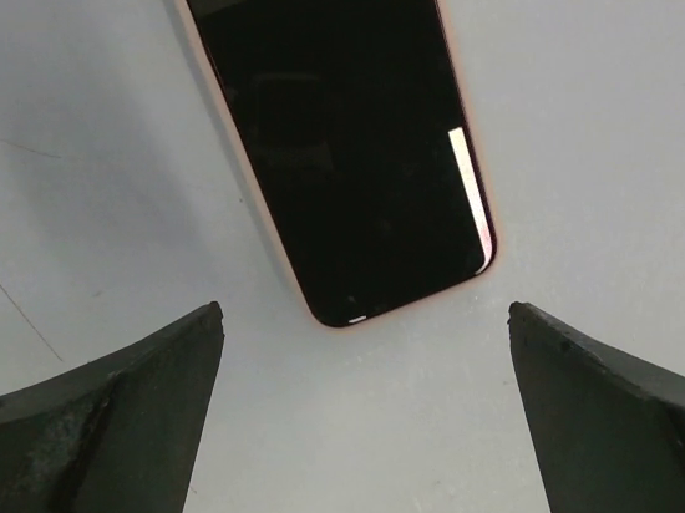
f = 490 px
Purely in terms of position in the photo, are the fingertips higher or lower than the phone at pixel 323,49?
lower

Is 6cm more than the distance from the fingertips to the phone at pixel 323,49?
no

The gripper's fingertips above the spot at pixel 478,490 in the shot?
yes

